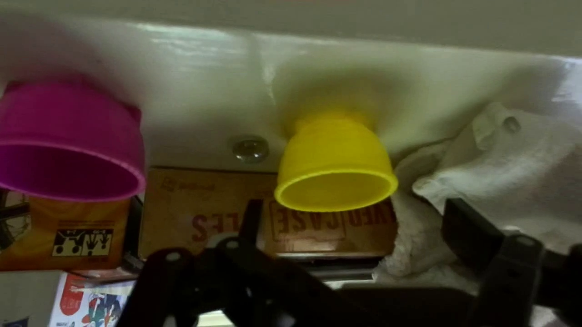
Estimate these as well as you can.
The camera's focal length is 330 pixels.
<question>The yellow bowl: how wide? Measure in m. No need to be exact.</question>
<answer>0.05 meters</answer>
